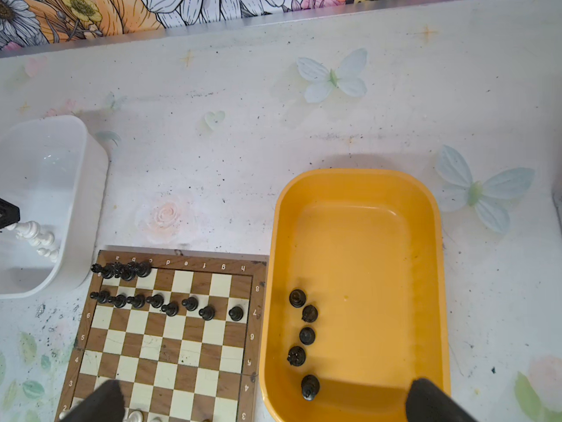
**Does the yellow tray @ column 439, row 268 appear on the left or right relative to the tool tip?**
Right.

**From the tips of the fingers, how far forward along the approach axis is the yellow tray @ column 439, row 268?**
Around 16.0 cm.

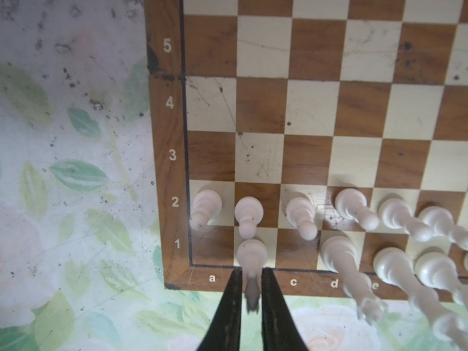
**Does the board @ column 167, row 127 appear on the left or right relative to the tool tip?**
Left.

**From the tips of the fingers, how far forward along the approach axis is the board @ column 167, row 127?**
Around 4.1 cm.

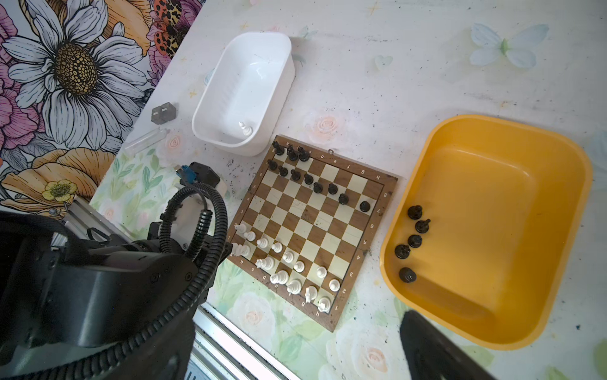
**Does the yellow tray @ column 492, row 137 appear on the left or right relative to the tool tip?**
Right.

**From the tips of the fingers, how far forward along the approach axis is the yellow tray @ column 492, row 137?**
Around 22.8 cm.

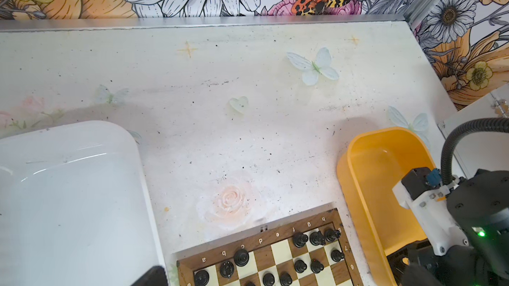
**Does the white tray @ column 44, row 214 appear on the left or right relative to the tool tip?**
Left.

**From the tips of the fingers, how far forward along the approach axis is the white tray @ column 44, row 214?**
Around 16.9 cm.

